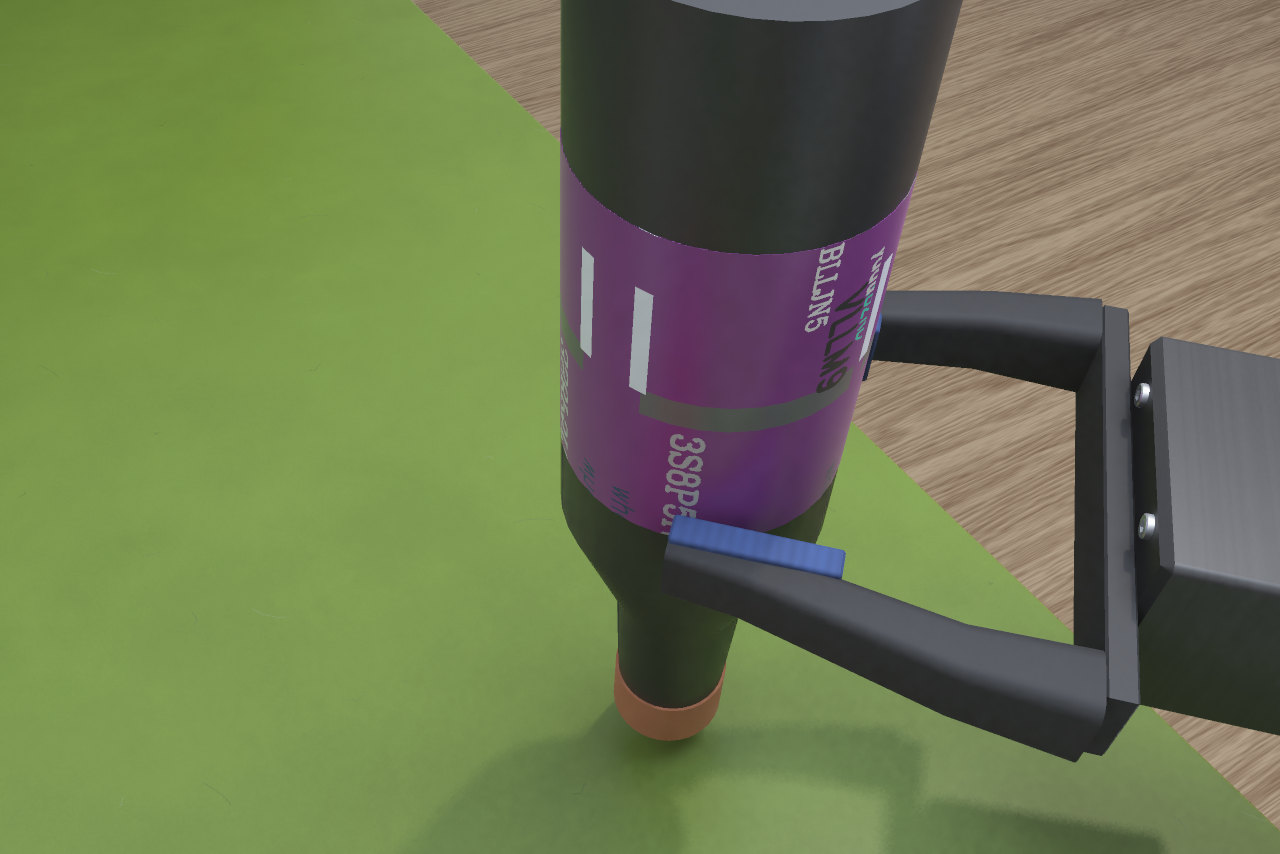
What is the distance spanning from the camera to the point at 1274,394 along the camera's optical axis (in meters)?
0.253

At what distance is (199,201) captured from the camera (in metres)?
0.565

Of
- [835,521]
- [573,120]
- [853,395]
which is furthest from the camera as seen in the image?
[835,521]

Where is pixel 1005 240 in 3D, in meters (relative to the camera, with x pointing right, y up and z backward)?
(0.470, 0.240, -1.639)

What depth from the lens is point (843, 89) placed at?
174 millimetres

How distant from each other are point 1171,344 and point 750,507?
0.095m

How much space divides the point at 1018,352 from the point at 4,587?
1.052 ft

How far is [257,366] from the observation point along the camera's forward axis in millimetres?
485

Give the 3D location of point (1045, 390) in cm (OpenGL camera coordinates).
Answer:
(45.6, 4.1, -143.4)

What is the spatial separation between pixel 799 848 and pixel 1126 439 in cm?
14.7

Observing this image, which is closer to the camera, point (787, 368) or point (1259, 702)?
point (787, 368)

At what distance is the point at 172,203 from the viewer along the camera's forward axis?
565 millimetres

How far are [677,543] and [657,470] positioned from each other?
1.5 centimetres

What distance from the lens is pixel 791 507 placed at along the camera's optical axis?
0.824ft

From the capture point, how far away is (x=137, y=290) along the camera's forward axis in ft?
1.705

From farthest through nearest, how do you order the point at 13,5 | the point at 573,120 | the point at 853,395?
the point at 13,5
the point at 853,395
the point at 573,120

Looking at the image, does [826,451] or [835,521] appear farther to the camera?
[835,521]

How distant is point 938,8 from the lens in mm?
173

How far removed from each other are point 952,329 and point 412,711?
0.193 m

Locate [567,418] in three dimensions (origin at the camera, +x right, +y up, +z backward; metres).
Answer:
(-0.014, 0.002, -0.253)

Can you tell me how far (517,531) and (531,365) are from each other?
84 mm

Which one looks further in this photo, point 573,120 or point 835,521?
point 835,521

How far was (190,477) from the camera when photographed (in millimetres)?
443
